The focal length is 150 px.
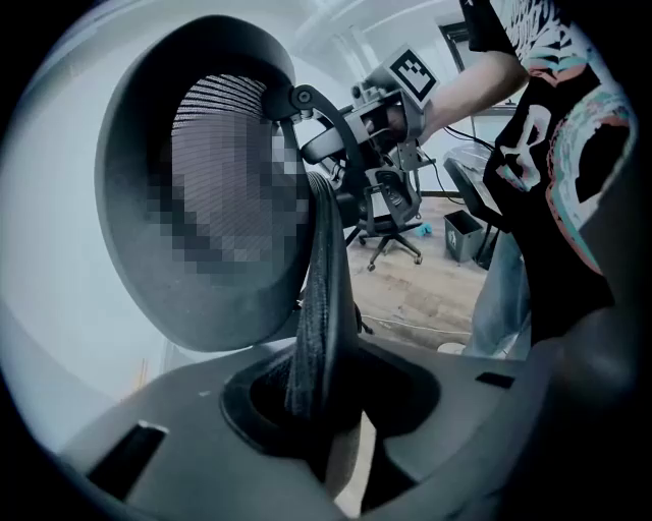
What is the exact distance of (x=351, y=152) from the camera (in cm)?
16.0

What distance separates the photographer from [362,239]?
58.11 inches

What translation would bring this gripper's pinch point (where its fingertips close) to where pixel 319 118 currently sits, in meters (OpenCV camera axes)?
(-0.015, -0.215, 0.030)

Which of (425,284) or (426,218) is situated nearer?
(425,284)

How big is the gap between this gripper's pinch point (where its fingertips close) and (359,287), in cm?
111.4

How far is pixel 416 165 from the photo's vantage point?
0.183m

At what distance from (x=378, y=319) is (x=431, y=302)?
357 millimetres

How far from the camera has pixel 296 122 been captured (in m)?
0.137

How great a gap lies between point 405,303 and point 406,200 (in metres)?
0.653

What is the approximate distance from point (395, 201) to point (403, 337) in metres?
0.812

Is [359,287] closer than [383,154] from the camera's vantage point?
No

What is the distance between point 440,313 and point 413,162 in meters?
0.942

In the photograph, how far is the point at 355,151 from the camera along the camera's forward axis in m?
0.160

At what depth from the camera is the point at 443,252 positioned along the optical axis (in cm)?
101.9

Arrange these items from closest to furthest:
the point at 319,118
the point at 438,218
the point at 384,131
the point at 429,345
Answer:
the point at 319,118 → the point at 384,131 → the point at 429,345 → the point at 438,218

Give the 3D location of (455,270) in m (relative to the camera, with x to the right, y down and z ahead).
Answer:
(0.914, 0.079, 0.885)

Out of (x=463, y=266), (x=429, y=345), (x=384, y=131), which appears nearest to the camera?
(x=384, y=131)

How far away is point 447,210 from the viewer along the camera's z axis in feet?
4.213

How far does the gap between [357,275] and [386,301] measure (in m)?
0.353

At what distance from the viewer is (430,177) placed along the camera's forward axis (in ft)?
4.834

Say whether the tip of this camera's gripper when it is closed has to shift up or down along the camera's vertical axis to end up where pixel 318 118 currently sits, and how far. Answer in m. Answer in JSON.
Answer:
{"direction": "up", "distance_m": 0.215}

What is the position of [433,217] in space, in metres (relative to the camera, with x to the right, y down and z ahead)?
(1.074, -0.415, 1.316)

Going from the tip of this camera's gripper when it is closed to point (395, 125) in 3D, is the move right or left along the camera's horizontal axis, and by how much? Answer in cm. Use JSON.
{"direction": "right", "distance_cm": 8.1}

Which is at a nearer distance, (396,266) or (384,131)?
(384,131)

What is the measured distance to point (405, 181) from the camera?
75.3 centimetres

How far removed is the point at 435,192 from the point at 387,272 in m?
1.248

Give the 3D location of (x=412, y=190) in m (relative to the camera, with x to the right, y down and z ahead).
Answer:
(0.512, -0.403, 0.794)
